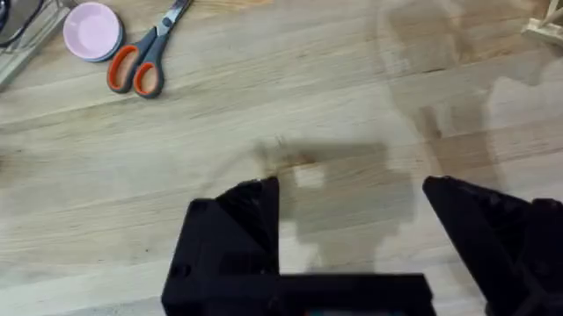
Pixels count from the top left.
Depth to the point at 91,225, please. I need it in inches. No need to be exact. 17 inches, roughly.
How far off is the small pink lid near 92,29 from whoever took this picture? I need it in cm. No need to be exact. Roughly 45 centimeters.
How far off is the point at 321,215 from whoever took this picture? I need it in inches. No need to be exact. About 17 inches.
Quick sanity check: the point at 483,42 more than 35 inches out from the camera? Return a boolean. false
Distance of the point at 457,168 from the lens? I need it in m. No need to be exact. Looks like 0.41 meters.
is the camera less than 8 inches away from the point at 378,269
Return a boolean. false
